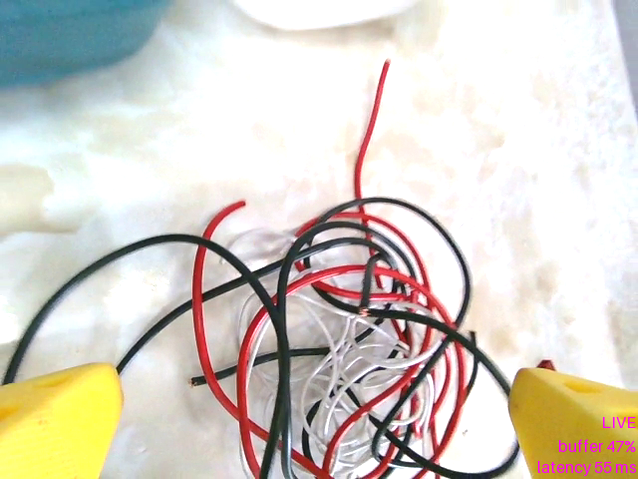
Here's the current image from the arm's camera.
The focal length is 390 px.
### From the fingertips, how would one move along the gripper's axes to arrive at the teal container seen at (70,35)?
Looks like 6.5 centimeters left, 7.6 centimeters up and 4.6 centimeters forward.

